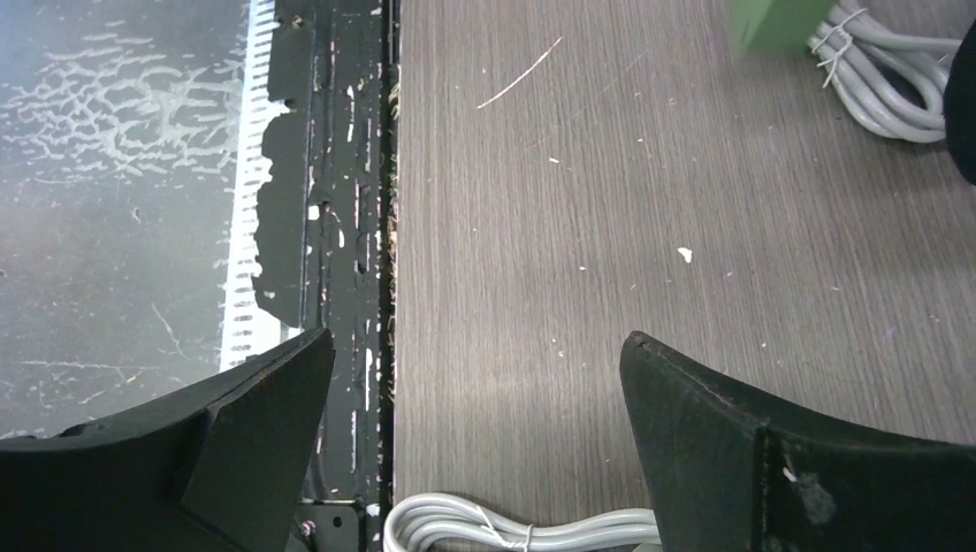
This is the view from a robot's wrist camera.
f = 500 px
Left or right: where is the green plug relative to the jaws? Pretty sure it's right.
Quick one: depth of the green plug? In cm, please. Roughly 30.4 cm from the viewpoint.
